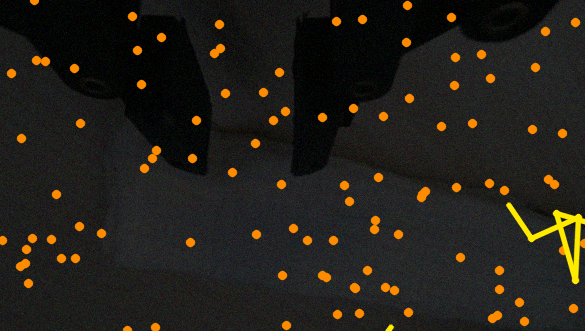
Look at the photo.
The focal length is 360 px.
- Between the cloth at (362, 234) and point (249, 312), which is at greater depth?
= point (249, 312)
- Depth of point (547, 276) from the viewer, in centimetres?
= 17.0
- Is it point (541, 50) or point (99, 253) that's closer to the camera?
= point (541, 50)
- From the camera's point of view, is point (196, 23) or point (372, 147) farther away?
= point (372, 147)
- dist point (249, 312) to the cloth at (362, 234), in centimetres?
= 8.2
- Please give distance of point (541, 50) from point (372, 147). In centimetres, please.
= 6.9
